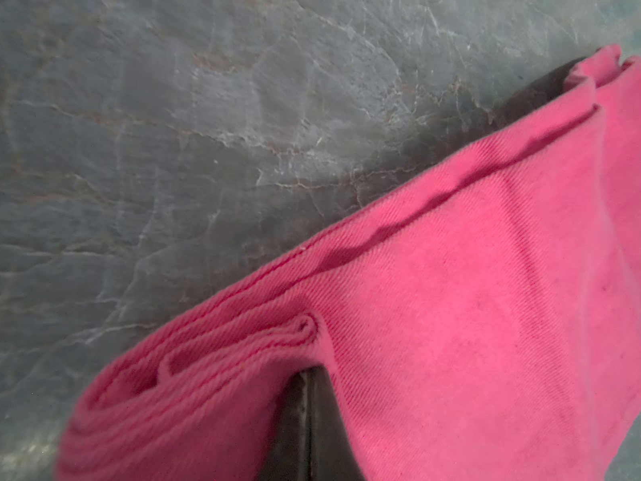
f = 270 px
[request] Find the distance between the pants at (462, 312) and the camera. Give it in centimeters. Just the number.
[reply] 11.3
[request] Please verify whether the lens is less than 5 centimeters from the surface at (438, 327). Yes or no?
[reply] no
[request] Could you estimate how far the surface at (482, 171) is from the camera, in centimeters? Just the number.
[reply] 11.7
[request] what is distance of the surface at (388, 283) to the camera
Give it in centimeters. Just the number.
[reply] 9.8
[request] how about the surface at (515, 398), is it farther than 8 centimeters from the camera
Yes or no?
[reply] yes
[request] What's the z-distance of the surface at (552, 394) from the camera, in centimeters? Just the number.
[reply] 13.7
